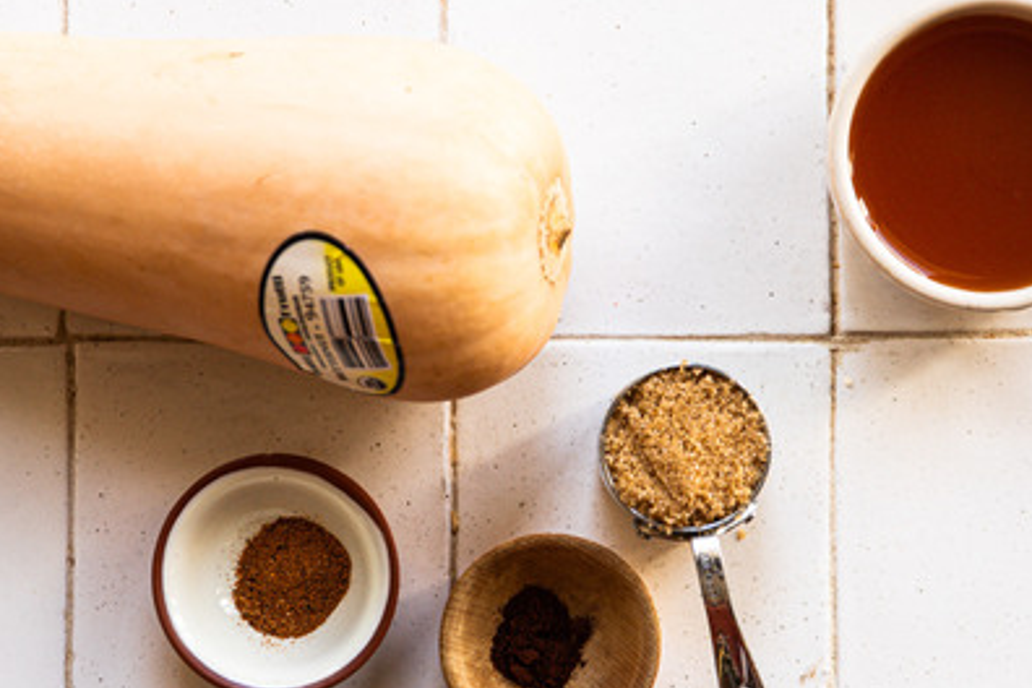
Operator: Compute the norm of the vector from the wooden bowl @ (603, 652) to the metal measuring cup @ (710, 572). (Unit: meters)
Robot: 0.057m
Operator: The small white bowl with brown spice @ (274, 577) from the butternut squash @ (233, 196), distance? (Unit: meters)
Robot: 0.144m
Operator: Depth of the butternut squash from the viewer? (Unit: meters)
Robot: 0.526m
